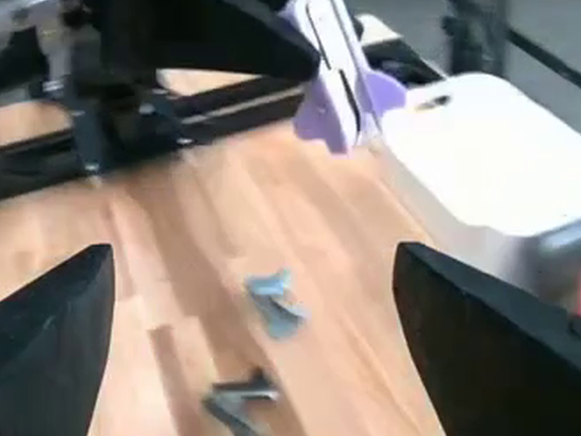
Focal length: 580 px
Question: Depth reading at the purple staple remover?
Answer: Estimated at 185 mm.

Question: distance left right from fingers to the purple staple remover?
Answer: About 36 mm to the right, I think.

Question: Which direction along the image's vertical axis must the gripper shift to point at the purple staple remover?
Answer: Up in the wrist-cam view.

